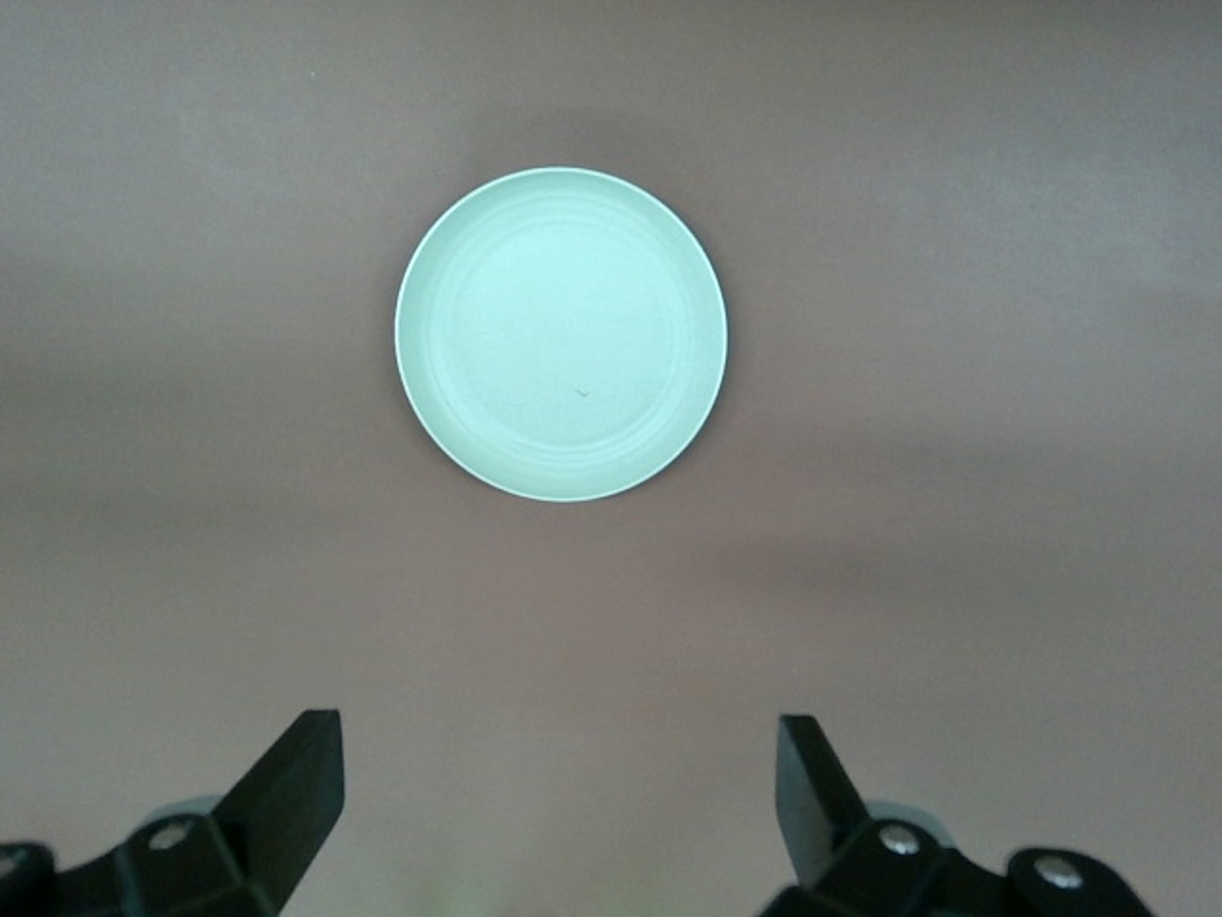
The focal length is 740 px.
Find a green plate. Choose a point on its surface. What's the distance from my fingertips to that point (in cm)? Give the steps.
Where the fingertips would meet: at (567, 730), depth ~ 16.4 cm
Green plate: at (560, 337), depth ~ 52.2 cm
Ahead = object depth - fingertip depth = 52.2 - 16.4 = 35.8 cm
Right of the fingertips ~ -2.8 cm
Down from the fingertips ~ -14.7 cm
Distance = sqrt(ahead**2 + right**2 + down**2) = sqrt(35.8**2 + (-2.8)**2 + (-14.7)**2) = 38.8 cm
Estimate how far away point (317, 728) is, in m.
0.138
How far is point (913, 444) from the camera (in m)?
0.543
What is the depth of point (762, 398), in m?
0.536
